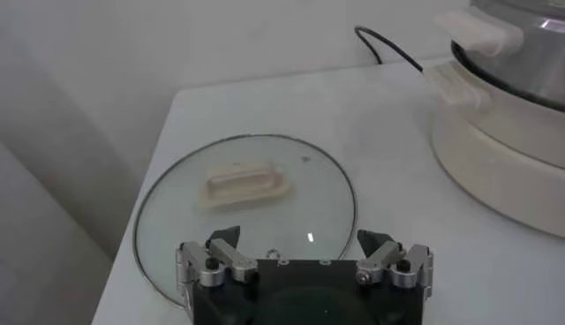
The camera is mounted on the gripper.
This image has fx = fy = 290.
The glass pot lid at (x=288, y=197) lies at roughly 14.8 inches from the camera.
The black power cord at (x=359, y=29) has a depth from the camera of 21.9 inches.
